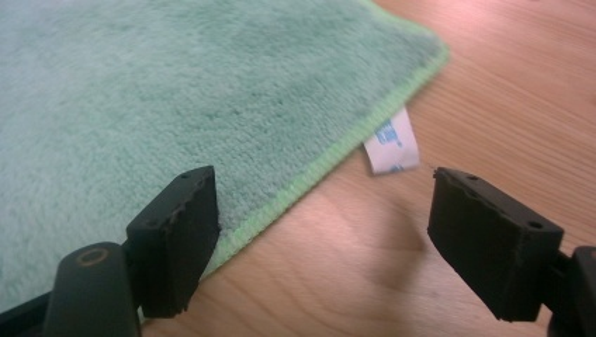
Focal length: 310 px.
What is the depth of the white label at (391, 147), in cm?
12.3
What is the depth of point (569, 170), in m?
0.12
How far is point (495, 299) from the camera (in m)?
0.07
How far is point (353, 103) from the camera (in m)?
0.11
